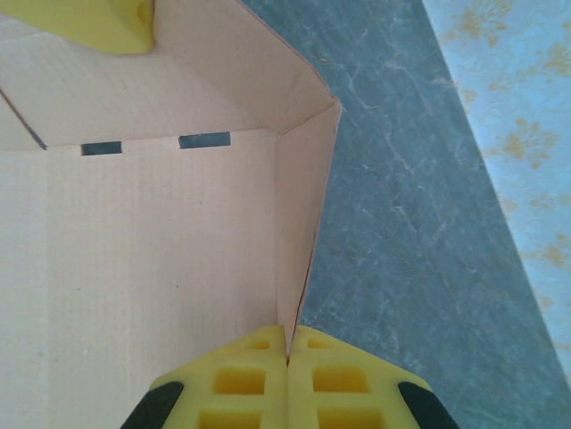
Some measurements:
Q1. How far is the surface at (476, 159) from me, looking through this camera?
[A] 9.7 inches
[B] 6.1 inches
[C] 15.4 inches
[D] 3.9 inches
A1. [C]

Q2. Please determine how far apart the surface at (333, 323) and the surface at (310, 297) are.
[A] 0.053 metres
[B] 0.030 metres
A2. [B]

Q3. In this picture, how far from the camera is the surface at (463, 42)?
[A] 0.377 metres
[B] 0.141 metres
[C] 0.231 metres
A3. [A]

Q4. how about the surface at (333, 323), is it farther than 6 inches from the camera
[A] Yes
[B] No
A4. [A]

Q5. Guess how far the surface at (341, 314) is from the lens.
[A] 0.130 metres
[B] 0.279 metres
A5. [B]

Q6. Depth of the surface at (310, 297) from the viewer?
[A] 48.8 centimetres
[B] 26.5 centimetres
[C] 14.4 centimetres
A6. [B]

